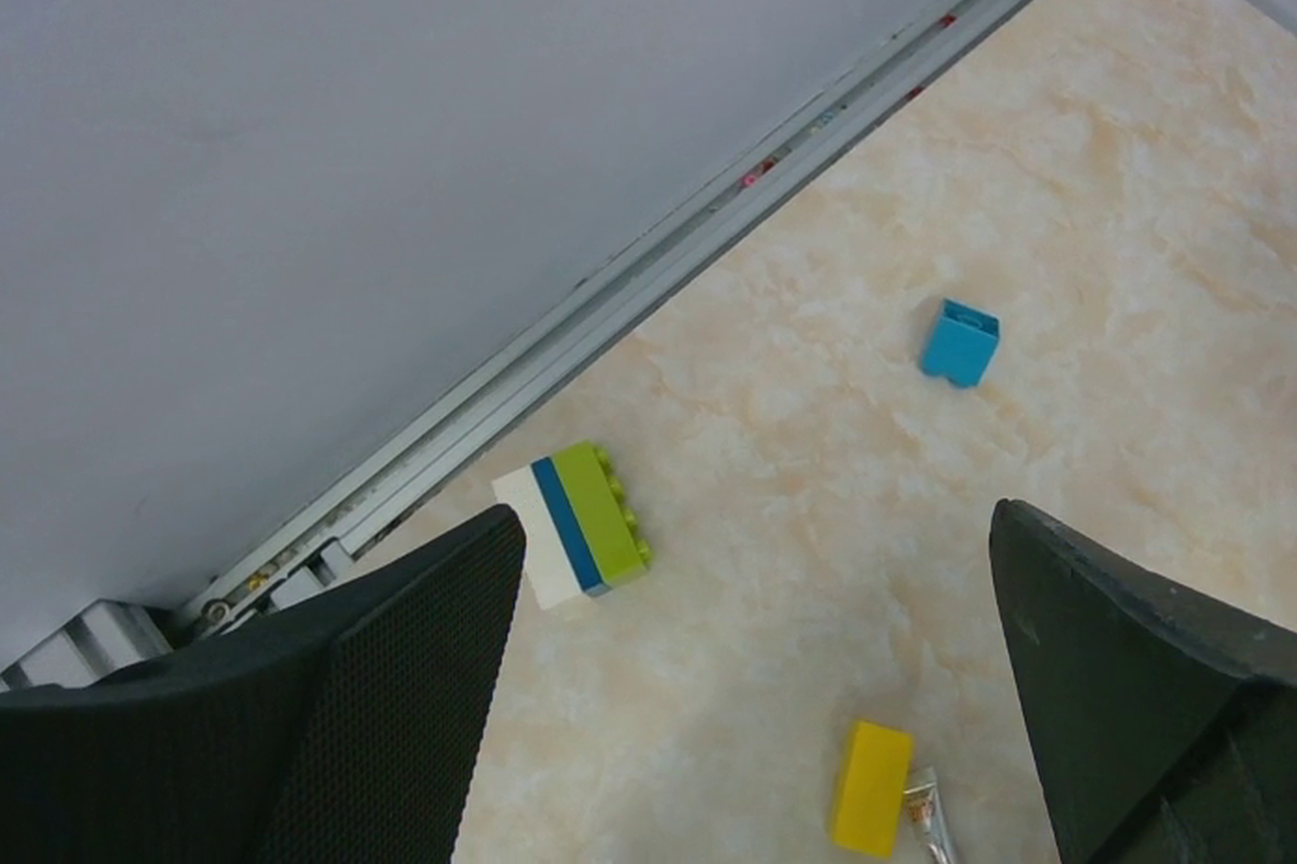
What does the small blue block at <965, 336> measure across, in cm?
I'd say 3 centimetres.
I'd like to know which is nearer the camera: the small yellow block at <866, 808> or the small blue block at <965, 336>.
It looks like the small yellow block is nearer.
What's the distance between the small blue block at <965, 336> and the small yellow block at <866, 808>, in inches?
Straight line: 9 inches.
